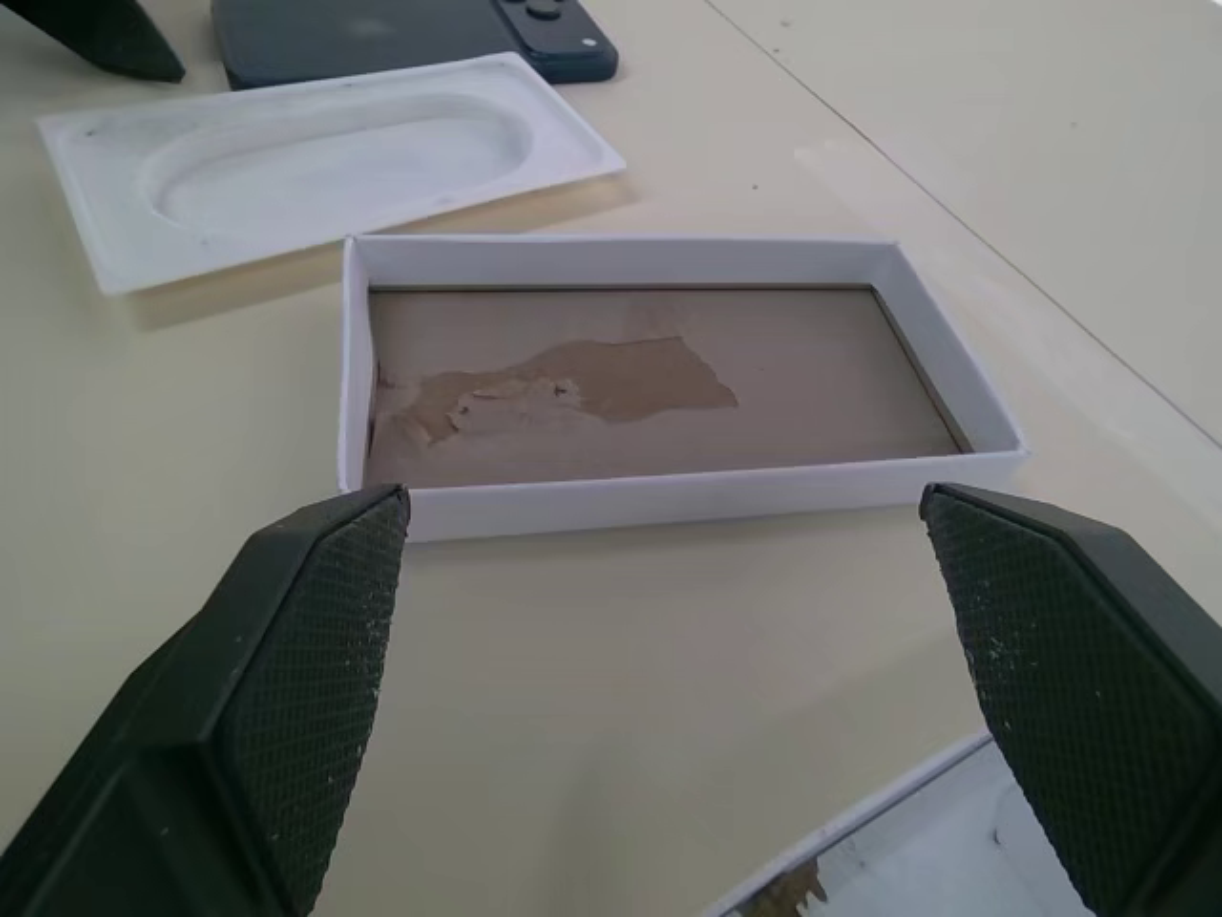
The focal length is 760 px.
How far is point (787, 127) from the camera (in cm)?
35.4
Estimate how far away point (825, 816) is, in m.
0.156
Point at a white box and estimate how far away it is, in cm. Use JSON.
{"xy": [379, 262], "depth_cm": 22.7}
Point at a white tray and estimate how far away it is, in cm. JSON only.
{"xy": [205, 182], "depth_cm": 26.2}
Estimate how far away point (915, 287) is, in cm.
25.5
